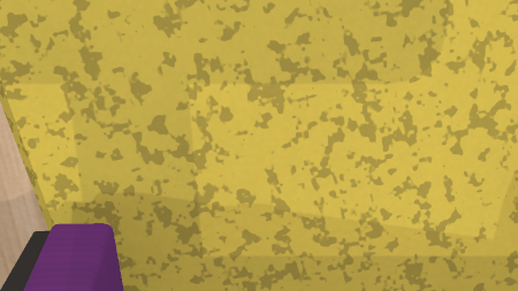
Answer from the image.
tool-frame up/down offset to the sponge: Up by 1.6 cm
side shift to align with the spot at pixel (442, 7): Right by 0.4 cm
L/R offset from the jaws to the sponge: Left by 1.2 cm
the sponge depth value: 8.4 cm
the spot at pixel (442, 7) along-axis distance ahead of gripper: 1.3 cm
range to the spot at pixel (364, 178) from gripper tips: 1.4 cm
